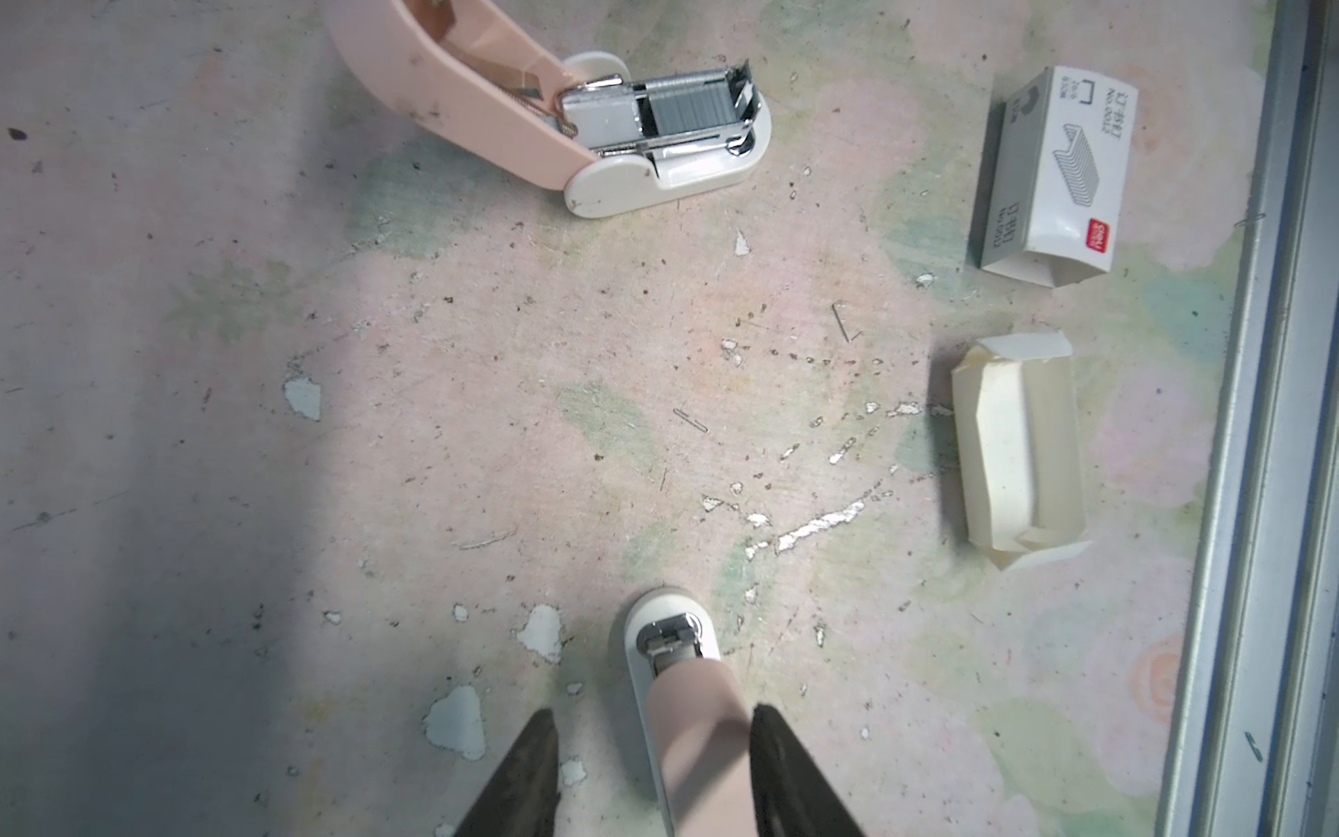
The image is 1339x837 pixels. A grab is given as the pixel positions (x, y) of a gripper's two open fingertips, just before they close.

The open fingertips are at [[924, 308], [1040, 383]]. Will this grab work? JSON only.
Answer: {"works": false, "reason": "finger_hits_object"}

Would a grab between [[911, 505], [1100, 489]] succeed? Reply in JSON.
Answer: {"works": true}

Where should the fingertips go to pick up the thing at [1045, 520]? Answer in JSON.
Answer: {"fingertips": [[925, 460], [1083, 442]]}

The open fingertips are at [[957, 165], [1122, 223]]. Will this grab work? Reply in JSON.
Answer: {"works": true}

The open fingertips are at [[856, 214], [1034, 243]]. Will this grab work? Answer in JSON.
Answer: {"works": false, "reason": "finger_hits_object"}

